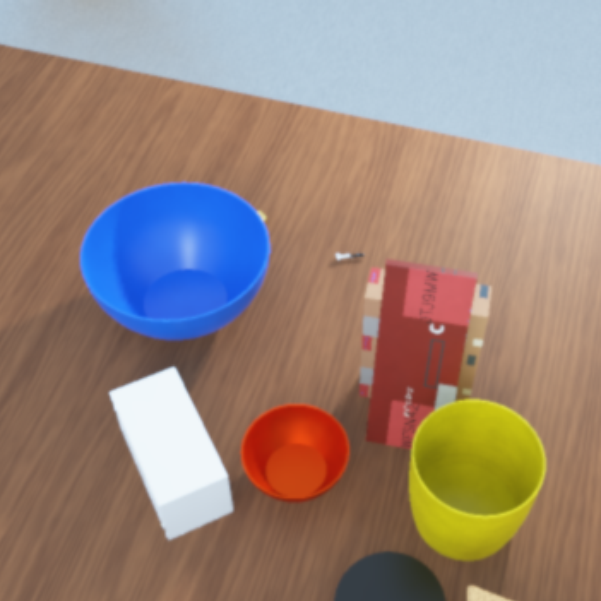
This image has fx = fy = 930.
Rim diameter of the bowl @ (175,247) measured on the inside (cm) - 16 centimeters
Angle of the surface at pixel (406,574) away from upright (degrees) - 90°
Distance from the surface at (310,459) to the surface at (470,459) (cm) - 13 centimeters
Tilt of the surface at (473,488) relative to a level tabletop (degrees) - 0°
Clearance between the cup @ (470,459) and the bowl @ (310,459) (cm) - 5 centimeters
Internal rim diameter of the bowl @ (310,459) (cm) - 8 centimeters
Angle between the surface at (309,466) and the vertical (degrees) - 90°
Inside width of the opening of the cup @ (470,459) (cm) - 10 centimeters
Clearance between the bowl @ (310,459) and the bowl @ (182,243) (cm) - 9 centimeters
